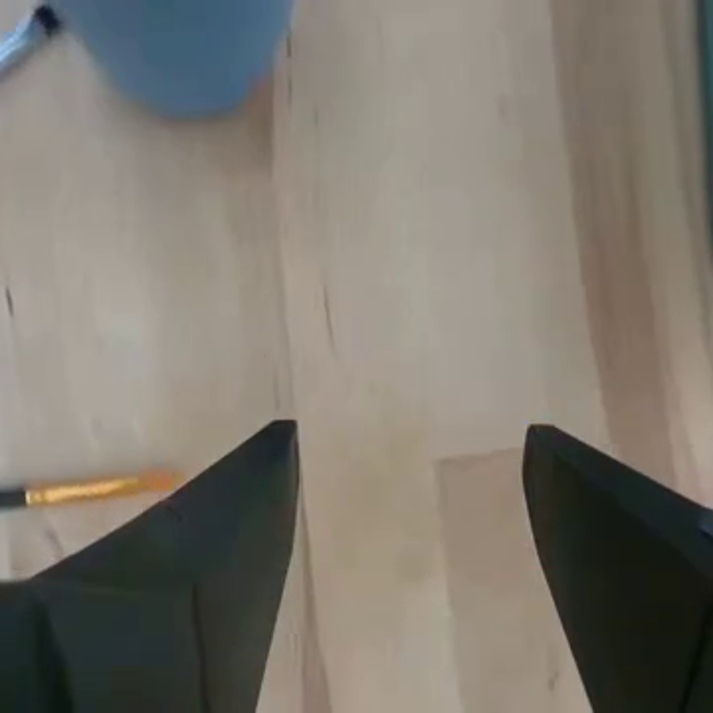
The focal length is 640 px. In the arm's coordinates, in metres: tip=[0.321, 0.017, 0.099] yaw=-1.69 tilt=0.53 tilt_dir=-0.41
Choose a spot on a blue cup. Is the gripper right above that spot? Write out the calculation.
Blue cup: pixel (187, 50)
Spot straight below the gripper: (337, 461)
Error right in the picture ≈ -0.049 m
Error up in the picture ≈ 0.104 m
Picture right, in the arm's axes = (cos(yaw), sin(yaw)) = (cos(-1.69), sin(-1.69)) = (-0.119, -0.993)
Picture up, in the arm's axes = (-sin(yaw), cos(yaw)) = (0.993, -0.119)
Move = error right × picture right + error up × picture up = -0.049 × (-0.119, -0.993) + 0.104 × (0.993, -0.119) = (0.109, 0.036) m
Goal = tip + move = (0.321, 0.017) + (0.109, 0.036) = (0.430, 0.053) m
Length of the move = √(0.109² + 0.036²) = 0.115 m
Lined up (within 0.02 m)? 0.115 ≥ 0.02, so no
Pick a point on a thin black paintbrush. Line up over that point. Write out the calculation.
Thin black paintbrush: pixel (36, 28)
Spot straight below the gripper: (337, 461)
Error right in the picture ≈ -0.103 m
Error up in the picture ≈ 0.139 m
Picture right, in the arm's axes = (cos(yaw), sin(yaw)) = (cos(-1.69), sin(-1.69)) = (-0.119, -0.993)
Picture up, in the arm's axes = (-sin(yaw), cos(yaw)) = (0.993, -0.119)
Move = error right × picture right + error up × picture up = -0.103 × (-0.119, -0.993) + 0.139 × (0.993, -0.119) = (0.150, 0.086) m
Goal = tip + move = (0.321, 0.017) + (0.150, 0.086) = (0.471, 0.103) m
Length of the move = √(0.150² + 0.086²) = 0.173 m
Already lined up (within 0.02 m)? 0.173 ≥ 0.02, so no
